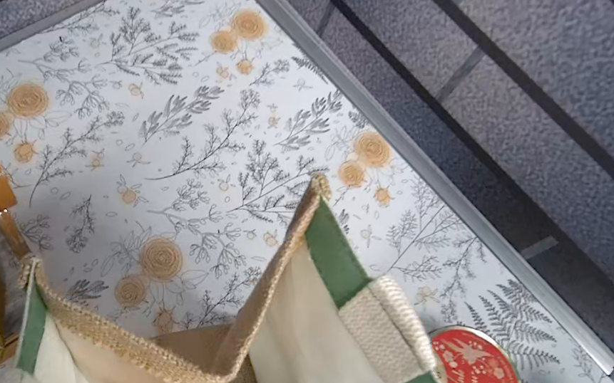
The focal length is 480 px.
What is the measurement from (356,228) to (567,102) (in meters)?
0.212

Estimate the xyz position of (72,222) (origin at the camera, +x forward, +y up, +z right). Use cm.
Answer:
(40.3, -2.5, -21.2)

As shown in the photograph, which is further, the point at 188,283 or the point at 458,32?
the point at 458,32

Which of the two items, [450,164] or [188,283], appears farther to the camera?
[450,164]

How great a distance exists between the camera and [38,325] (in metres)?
0.156

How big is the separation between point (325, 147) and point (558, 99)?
0.209 meters

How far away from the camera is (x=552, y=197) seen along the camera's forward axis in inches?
22.83

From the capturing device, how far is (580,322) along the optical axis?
2.007 ft

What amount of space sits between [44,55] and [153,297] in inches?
10.65

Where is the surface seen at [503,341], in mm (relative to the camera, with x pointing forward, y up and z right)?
(518, -142, 185)

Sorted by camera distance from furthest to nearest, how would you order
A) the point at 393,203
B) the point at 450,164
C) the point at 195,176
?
the point at 450,164 → the point at 393,203 → the point at 195,176

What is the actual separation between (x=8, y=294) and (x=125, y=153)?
0.577ft

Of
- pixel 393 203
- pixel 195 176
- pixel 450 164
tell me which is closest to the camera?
pixel 195 176

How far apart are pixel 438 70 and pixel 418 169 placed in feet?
0.331

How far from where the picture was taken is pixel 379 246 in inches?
20.22

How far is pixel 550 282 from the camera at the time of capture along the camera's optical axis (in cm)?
62.6

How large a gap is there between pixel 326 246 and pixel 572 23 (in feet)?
1.231

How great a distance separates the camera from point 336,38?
0.677m

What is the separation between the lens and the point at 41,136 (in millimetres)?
430

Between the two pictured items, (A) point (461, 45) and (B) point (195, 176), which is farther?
(A) point (461, 45)

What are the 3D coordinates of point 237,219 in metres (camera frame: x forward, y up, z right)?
(0.468, -0.027, -0.069)

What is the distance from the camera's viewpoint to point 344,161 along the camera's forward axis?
1.800 feet

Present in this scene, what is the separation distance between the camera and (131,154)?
45.9 centimetres
